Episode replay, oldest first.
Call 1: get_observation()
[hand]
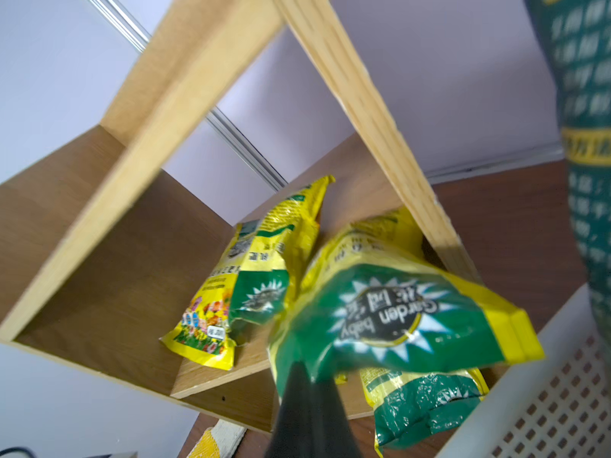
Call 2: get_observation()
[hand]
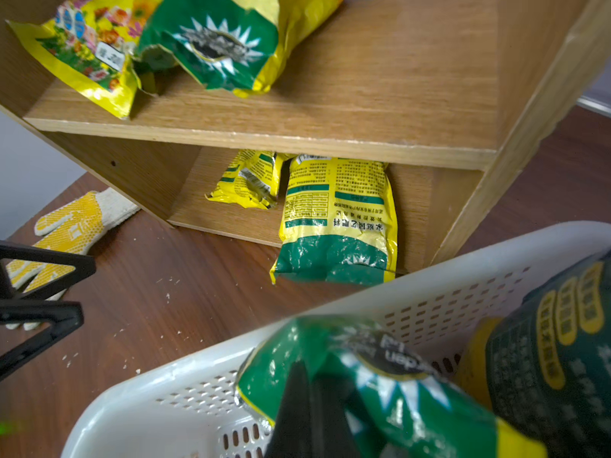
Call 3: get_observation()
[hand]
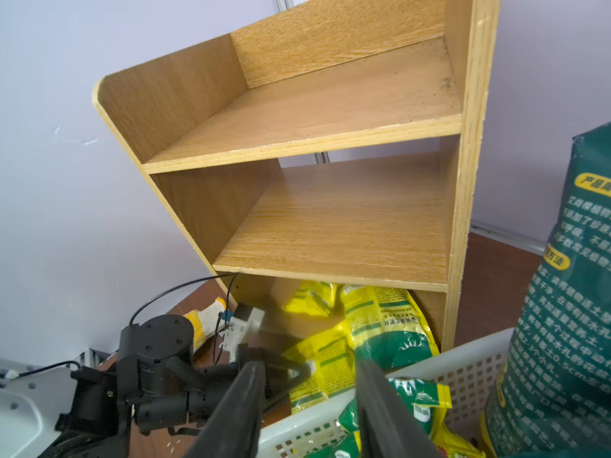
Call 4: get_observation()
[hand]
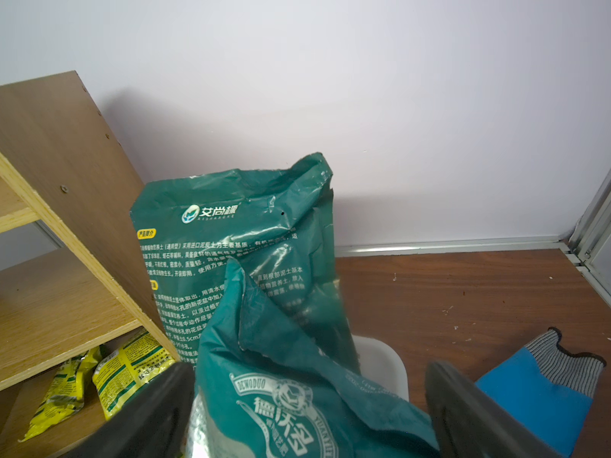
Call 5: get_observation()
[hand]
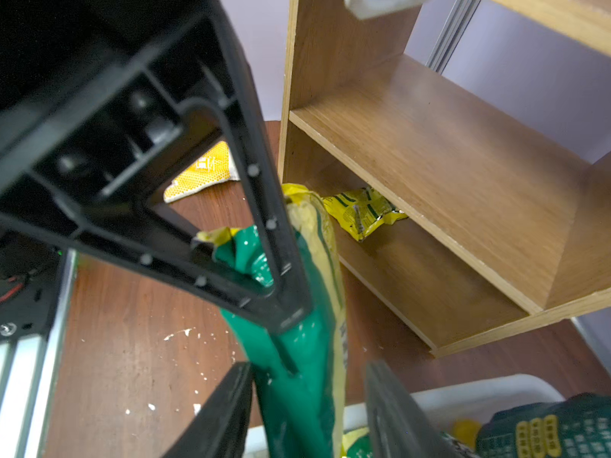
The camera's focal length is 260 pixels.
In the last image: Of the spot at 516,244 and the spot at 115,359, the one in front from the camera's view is the spot at 516,244.
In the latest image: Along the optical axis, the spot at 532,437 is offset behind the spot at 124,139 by 137 mm.
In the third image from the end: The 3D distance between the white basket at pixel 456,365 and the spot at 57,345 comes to 746 mm.
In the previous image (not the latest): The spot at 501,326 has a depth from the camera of 415 mm.
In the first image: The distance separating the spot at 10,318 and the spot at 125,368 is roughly 98 mm.
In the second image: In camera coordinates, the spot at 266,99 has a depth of 138 mm.
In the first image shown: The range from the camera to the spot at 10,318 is 178 mm.
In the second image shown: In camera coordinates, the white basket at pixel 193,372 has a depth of 149 mm.
